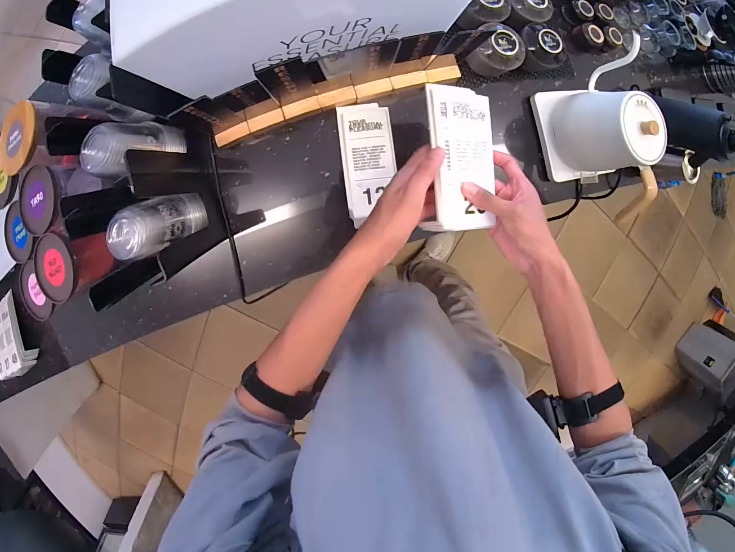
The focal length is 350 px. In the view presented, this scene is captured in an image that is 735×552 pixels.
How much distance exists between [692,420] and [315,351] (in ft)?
7.98

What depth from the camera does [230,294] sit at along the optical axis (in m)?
0.53

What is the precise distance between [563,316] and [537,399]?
0.345ft

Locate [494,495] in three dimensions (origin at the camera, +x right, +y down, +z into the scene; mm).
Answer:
(86, 152, 195)

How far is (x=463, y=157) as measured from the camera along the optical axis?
0.35 metres

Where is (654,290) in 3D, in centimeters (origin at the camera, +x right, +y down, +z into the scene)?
(173.8, 4.8, 158.4)

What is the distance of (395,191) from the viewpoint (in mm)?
324

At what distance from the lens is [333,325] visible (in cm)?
35.4

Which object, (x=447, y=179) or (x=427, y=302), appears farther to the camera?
(x=427, y=302)

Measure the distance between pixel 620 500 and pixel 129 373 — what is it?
2.05 m

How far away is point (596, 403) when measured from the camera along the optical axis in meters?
0.32

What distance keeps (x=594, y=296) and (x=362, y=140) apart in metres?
1.74

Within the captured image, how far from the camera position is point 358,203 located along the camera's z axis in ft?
1.48

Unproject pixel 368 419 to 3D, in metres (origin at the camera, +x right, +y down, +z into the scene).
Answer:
(0.000, 0.123, 0.283)

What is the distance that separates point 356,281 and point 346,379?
0.10 metres

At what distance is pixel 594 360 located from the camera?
0.32 meters

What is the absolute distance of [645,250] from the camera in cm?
148.2

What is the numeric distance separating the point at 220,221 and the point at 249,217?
0.283ft

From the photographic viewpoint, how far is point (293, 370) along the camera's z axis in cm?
34.0
